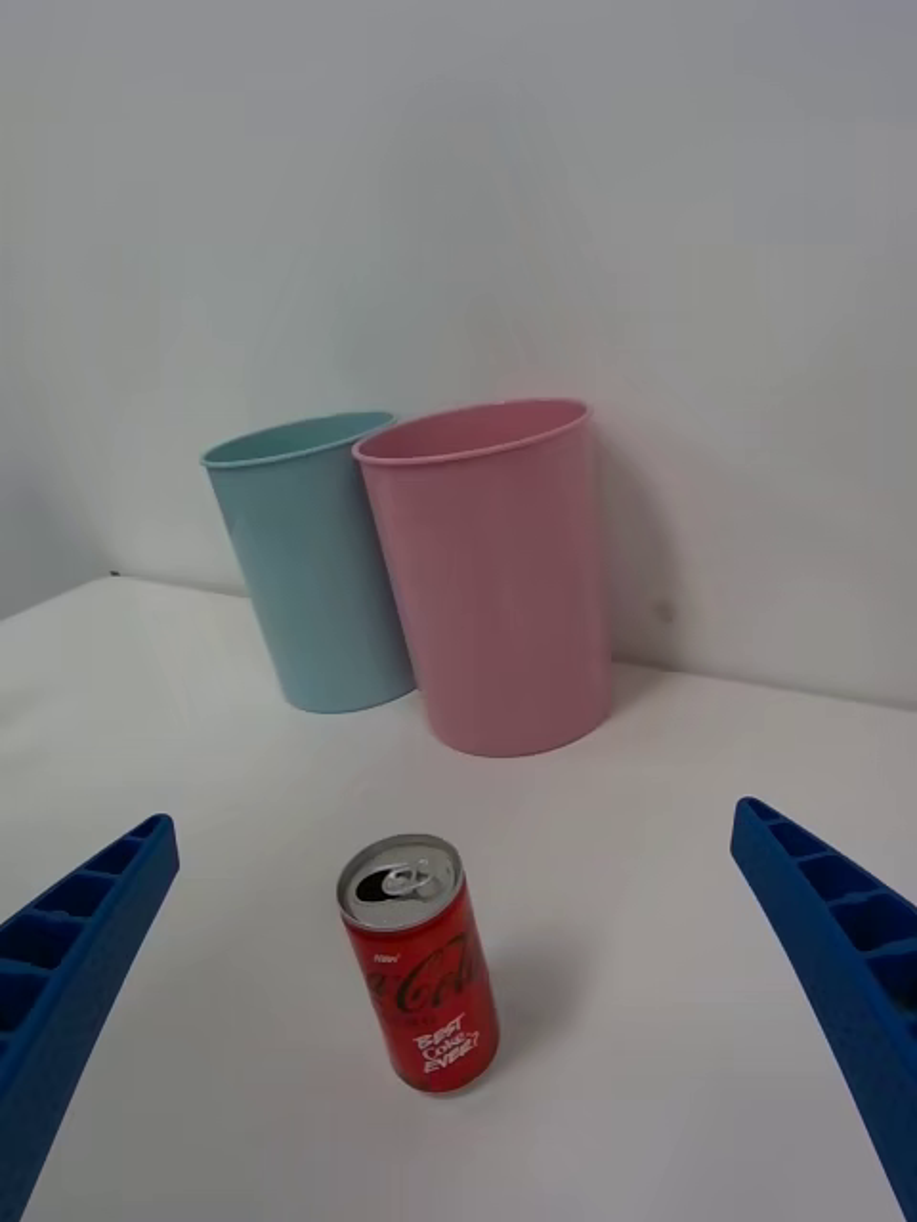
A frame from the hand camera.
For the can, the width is 4.9 centimeters.
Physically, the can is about 11.2 centimeters in length.
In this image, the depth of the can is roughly 29.1 centimeters.
